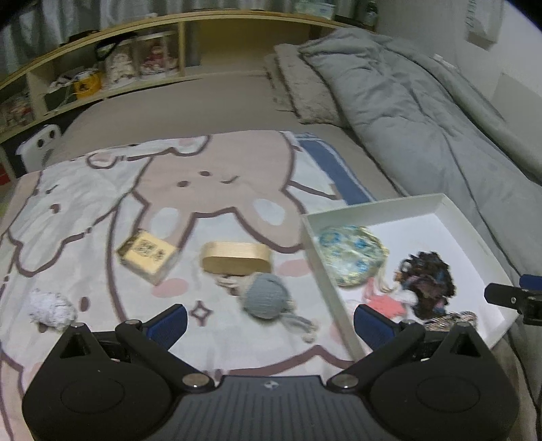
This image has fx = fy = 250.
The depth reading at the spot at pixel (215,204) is 396 millimetres.
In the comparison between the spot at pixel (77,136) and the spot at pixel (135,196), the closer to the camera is the spot at pixel (135,196).
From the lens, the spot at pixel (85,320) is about 245 millimetres away.
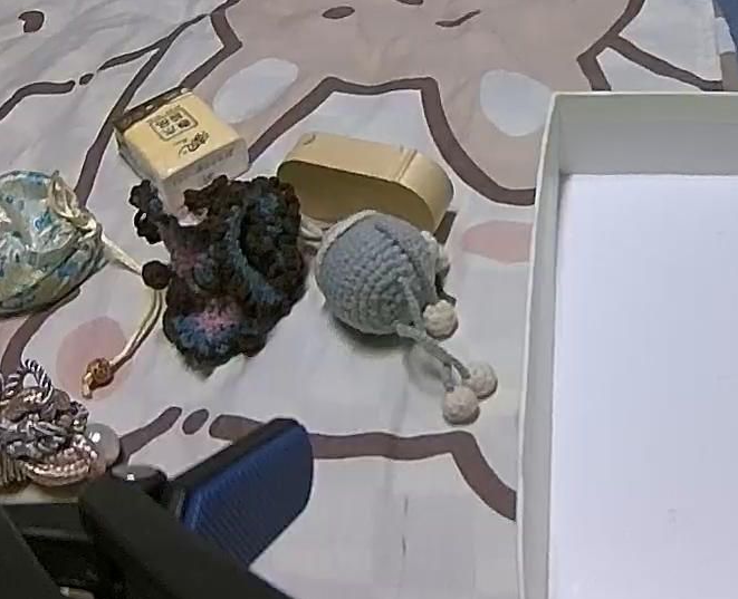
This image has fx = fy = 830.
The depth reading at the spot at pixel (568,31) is 498 millimetres.
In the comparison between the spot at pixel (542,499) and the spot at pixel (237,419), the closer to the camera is the spot at pixel (542,499).
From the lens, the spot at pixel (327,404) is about 349 millimetres away.
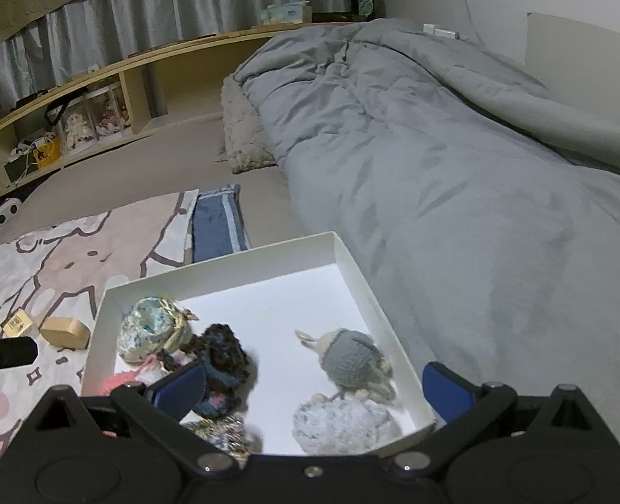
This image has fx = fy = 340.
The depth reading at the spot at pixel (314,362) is 327 millimetres.
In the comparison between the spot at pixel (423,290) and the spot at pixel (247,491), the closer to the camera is the spot at pixel (247,491).
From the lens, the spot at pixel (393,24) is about 713 millimetres away.
